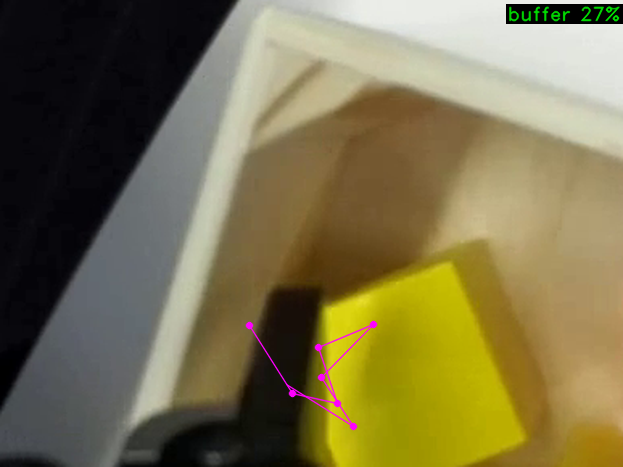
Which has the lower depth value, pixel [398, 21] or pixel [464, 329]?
Pixel [464, 329].
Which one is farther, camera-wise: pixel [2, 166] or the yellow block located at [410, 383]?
Pixel [2, 166].
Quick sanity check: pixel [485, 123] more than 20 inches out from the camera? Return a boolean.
False
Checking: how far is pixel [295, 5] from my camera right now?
About 8.1 inches.
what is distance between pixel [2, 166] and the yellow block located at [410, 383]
About 38.4 inches.
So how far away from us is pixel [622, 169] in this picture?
About 7.6 inches.
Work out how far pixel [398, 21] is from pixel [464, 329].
About 2.3 inches.
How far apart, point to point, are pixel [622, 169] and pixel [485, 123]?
About 0.9 inches.
